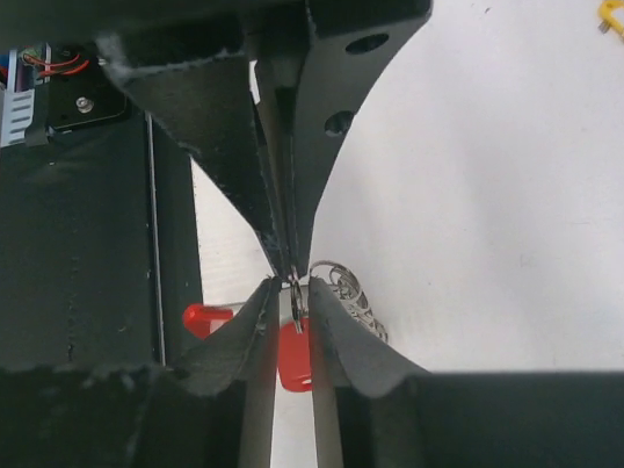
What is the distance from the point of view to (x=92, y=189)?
35.9cm

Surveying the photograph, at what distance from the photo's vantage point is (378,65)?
0.094 metres

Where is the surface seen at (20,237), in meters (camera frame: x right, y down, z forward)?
(-0.231, 0.003, 0.348)

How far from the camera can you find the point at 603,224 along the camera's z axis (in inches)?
12.73

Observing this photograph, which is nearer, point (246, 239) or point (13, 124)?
point (246, 239)

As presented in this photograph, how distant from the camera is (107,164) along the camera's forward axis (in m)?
0.366

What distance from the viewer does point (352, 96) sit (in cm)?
10.3

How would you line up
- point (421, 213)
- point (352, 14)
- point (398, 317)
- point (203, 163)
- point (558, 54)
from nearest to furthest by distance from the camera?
point (352, 14) → point (203, 163) → point (398, 317) → point (421, 213) → point (558, 54)

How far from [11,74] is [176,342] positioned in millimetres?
306

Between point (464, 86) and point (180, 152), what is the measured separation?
23.9 centimetres

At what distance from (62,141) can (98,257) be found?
115mm

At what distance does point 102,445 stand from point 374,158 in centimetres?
33.9

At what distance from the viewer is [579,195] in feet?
1.089

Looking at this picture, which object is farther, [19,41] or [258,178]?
[258,178]

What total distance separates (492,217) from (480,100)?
101 millimetres

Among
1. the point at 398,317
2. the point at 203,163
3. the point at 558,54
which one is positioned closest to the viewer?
the point at 203,163

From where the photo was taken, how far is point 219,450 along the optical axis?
5.3 cm

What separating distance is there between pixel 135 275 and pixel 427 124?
0.254 m

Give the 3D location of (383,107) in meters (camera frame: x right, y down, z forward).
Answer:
(0.058, -0.103, 0.370)

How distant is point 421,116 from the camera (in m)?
0.364

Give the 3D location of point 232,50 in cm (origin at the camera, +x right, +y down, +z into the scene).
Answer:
(-1.3, -3.0, 7.3)

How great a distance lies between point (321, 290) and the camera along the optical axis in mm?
131

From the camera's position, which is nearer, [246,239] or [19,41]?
[19,41]
